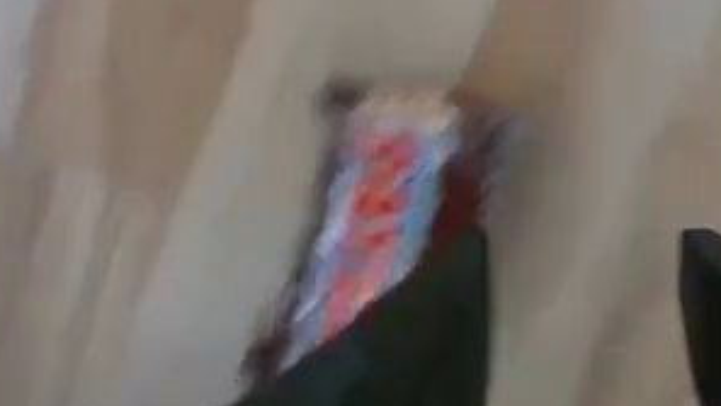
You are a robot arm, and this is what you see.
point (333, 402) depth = 0.06 meters
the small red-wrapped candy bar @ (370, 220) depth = 0.17 meters
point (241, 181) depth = 0.18 meters
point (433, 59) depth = 0.17 meters
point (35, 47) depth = 0.17 meters
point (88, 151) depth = 0.18 meters
